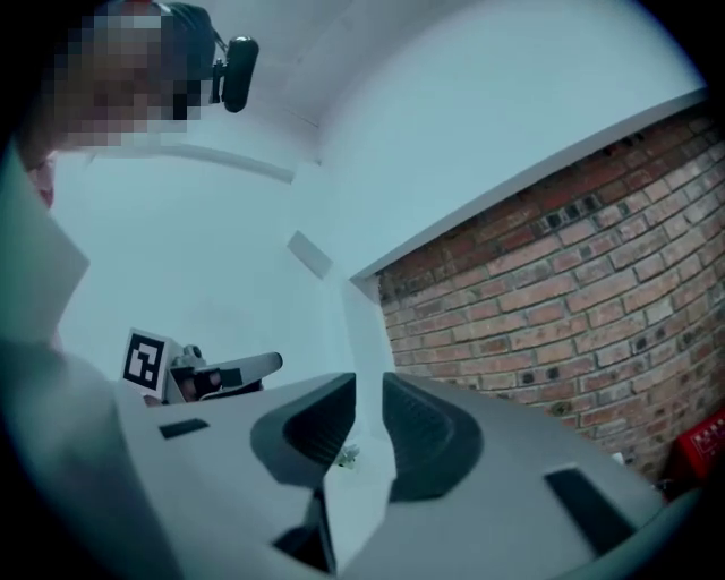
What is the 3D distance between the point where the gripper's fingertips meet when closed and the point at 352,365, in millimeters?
565

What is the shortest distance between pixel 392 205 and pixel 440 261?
0.868 ft

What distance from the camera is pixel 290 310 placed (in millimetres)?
670

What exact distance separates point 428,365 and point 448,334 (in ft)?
0.48

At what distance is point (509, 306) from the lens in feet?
1.39

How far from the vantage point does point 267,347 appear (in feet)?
1.84

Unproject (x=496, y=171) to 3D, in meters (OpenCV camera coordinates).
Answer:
(0.326, -0.300, 0.329)

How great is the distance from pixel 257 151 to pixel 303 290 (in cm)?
87.1

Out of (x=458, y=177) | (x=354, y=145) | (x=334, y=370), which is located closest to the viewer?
(x=458, y=177)

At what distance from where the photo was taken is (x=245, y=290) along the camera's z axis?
572 millimetres

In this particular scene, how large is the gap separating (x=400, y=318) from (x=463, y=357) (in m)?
0.29

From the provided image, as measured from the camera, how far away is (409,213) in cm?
52.5

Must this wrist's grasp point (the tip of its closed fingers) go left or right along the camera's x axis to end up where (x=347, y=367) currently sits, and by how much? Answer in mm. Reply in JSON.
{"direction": "left", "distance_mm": 81}

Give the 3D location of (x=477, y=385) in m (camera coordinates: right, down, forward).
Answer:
(0.352, 0.319, 0.462)

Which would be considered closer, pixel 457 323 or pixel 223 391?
pixel 223 391

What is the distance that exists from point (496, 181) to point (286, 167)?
1054 mm

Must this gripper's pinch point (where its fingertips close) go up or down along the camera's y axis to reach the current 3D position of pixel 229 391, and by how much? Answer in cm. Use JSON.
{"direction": "down", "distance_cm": 5.4}

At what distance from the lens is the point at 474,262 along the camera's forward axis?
508mm

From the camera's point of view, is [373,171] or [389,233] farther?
[373,171]

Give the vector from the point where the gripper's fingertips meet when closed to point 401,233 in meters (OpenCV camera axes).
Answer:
(0.113, -0.233, 0.441)

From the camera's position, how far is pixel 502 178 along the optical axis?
0.32m

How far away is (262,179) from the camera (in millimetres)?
775

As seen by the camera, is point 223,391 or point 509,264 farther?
point 509,264

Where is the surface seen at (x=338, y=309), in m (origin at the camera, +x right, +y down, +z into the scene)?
(-0.130, 0.090, 0.700)

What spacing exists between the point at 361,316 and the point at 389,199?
1.567ft

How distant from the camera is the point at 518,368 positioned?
15.02 inches

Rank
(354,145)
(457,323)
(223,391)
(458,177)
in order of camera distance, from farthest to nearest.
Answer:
1. (354,145)
2. (457,323)
3. (458,177)
4. (223,391)
